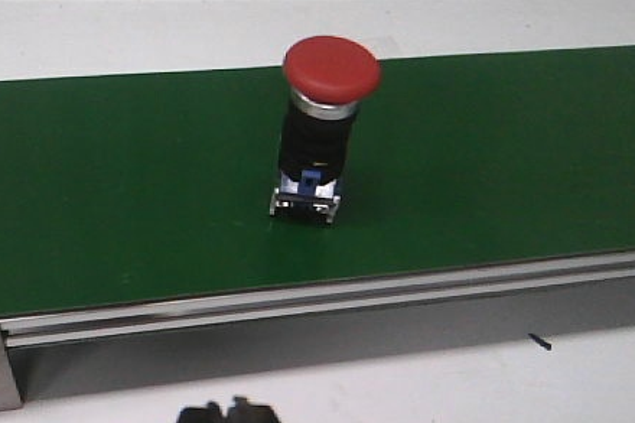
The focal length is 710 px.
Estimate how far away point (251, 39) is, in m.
0.530
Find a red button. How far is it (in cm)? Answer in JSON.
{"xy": [328, 68], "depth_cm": 27.5}
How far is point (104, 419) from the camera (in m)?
0.339
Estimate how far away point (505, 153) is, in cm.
37.0
